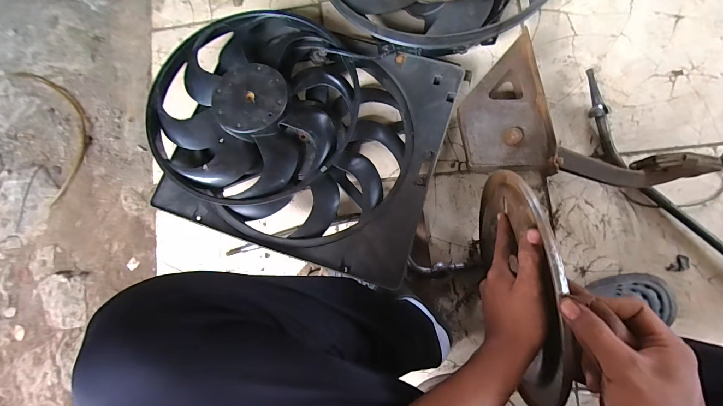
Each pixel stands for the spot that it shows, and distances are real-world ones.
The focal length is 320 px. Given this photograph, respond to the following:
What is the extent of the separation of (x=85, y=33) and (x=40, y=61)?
0.10m

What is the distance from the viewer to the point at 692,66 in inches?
22.13

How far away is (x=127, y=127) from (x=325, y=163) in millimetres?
444

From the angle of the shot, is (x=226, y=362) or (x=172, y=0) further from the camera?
(x=172, y=0)

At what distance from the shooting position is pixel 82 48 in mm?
649

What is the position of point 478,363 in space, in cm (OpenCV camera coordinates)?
(11.3, 15.5, 31.2)

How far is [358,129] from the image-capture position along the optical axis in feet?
1.92

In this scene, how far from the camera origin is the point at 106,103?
0.66 metres

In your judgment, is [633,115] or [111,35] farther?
[111,35]

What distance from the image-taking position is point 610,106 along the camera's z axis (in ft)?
1.91

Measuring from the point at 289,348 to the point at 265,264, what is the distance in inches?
14.62

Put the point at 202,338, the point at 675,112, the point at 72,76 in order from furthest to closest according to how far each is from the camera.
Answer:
the point at 72,76, the point at 675,112, the point at 202,338

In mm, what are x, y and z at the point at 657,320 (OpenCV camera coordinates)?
(252, 100, 272)

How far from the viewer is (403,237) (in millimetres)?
515

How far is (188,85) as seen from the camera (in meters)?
0.56

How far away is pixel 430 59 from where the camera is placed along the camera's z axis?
573mm

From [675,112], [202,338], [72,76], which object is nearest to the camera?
[202,338]

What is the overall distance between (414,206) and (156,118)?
456 millimetres

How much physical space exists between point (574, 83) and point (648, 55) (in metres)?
0.13

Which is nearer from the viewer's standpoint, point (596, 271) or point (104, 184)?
point (596, 271)

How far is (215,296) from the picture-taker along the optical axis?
0.30 metres

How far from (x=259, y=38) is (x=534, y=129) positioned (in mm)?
511

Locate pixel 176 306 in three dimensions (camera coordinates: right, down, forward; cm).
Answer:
(-15.7, 8.8, 27.6)
